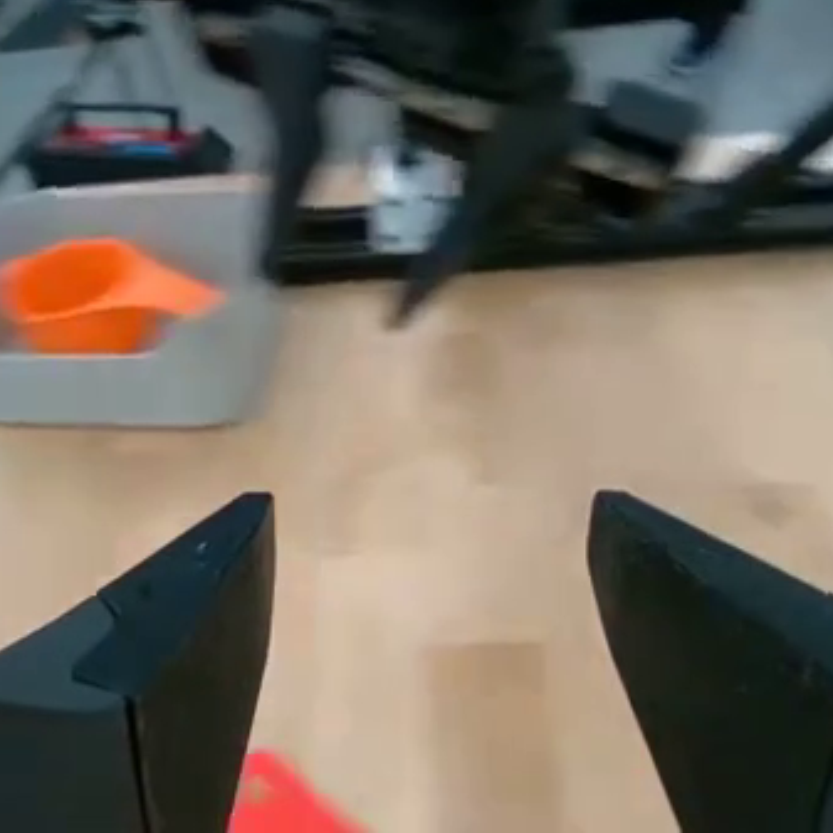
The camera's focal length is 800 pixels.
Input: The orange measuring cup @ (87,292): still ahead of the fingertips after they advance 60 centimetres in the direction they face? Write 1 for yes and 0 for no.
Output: 0
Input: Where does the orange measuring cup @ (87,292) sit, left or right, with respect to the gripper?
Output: Left for the orange measuring cup @ (87,292).
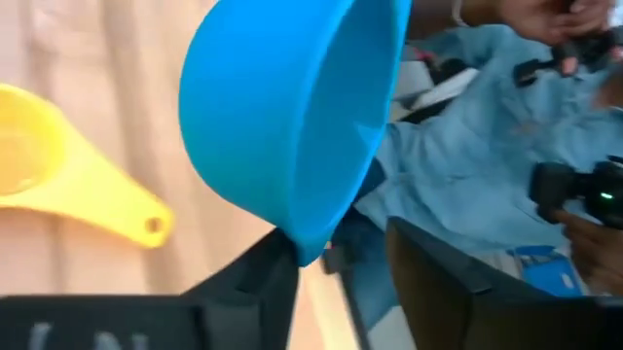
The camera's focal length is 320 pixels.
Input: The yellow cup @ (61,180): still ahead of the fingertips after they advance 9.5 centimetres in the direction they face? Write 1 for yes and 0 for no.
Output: 0
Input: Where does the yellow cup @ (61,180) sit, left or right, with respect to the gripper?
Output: Left for the yellow cup @ (61,180).
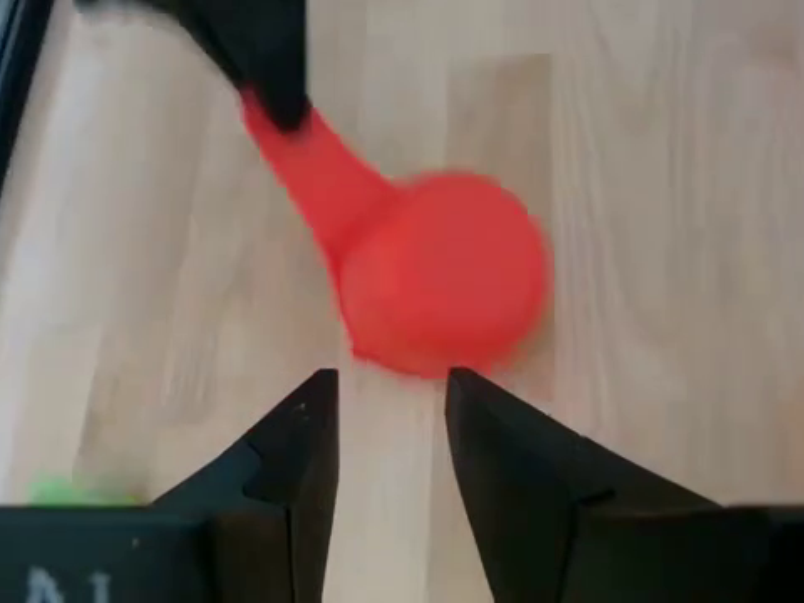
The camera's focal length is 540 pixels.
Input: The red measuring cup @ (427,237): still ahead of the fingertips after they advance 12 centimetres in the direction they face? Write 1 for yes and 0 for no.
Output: 0
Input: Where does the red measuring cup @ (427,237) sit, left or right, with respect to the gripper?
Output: Right for the red measuring cup @ (427,237).
